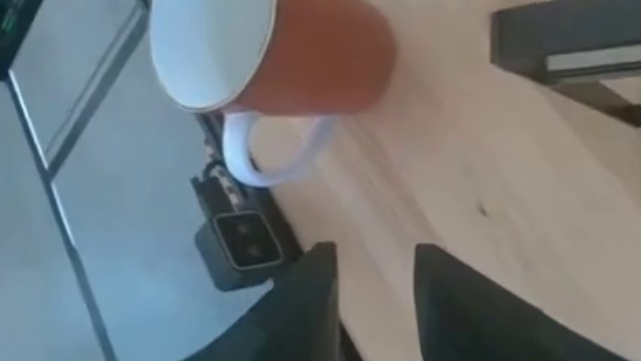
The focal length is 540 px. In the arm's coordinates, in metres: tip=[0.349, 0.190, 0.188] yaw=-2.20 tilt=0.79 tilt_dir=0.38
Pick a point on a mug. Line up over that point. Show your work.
Mug: pixel (289, 28)
Where the gripper would land: (624, 224)
Gap right in the picture ≈ -0.111 m
Gap up in the picture ≈ 0.089 m
Picture right, in the arm's axes = (cos(yaw), sin(yaw)) = (cos(-2.20), sin(-2.20)) = (-0.589, -0.808)
Picture up, in the arm's axes = (-sin(yaw), cos(yaw)) = (0.808, -0.589)
Move = gap right × picture right + gap up × picture up = -0.111 × (-0.589, -0.808) + 0.089 × (0.808, -0.589) = (0.137, 0.037) m
New position = tip + move = (0.349, 0.190) + (0.137, 0.037) = (0.486, 0.227) m
Length of the move = √(0.137² + 0.037²) = 0.142 m
Already lined up (within 0.02 m)? 0.142 ≥ 0.02, so no
